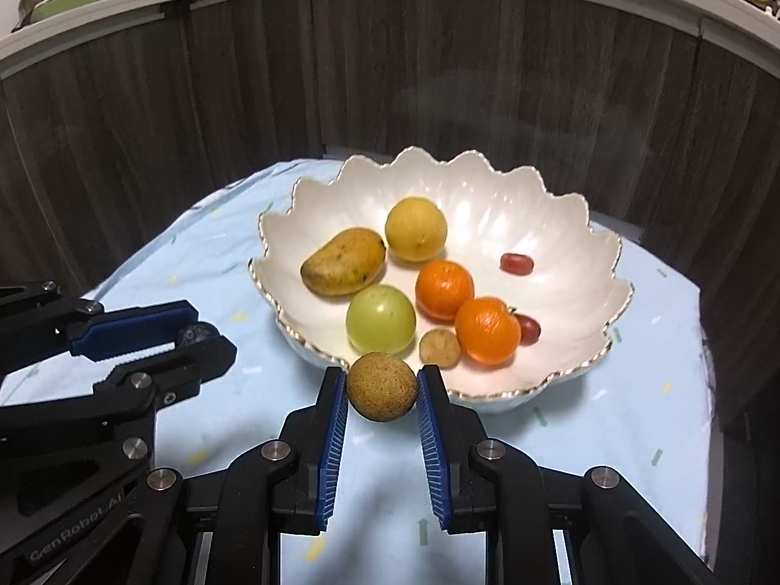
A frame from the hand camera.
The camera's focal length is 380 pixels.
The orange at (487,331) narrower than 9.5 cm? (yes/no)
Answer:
Yes
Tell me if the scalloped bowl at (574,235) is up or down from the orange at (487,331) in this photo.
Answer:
up
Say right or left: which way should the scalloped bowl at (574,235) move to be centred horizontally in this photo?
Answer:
left
